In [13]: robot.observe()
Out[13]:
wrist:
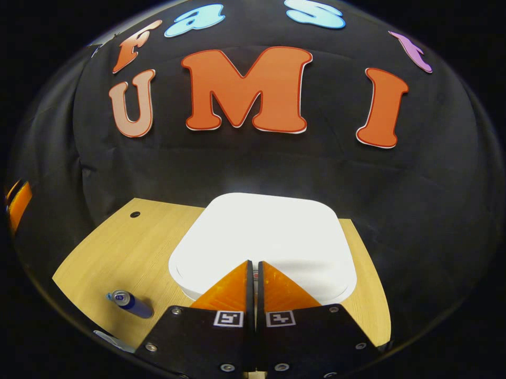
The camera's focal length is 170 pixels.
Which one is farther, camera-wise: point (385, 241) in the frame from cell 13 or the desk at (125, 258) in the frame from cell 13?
point (385, 241) in the frame from cell 13
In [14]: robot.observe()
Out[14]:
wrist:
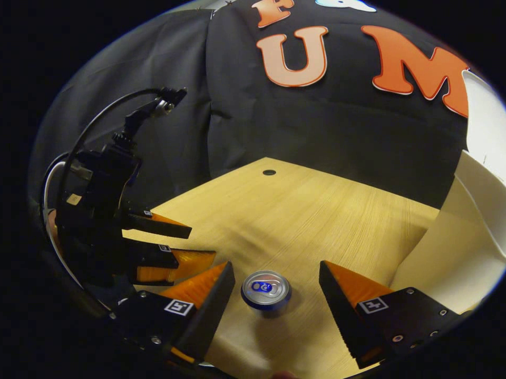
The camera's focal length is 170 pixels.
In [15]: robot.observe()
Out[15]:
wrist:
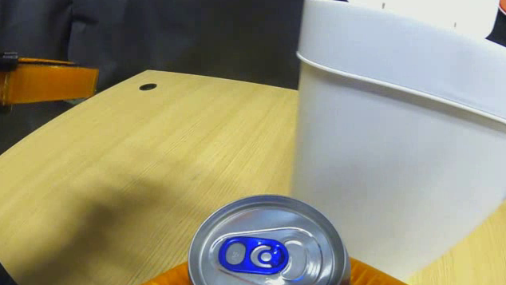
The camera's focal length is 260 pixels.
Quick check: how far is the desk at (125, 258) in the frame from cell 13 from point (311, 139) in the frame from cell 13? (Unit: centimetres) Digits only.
67.3
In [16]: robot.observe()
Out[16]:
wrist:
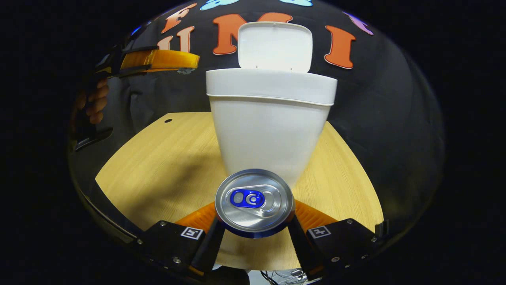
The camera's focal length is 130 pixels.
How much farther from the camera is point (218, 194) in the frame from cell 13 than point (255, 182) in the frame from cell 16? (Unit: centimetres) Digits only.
46.2
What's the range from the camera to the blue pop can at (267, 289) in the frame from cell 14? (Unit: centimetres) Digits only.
16.3
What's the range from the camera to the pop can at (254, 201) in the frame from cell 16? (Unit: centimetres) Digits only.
9.6
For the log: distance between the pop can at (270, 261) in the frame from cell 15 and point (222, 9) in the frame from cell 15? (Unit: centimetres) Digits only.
63.5
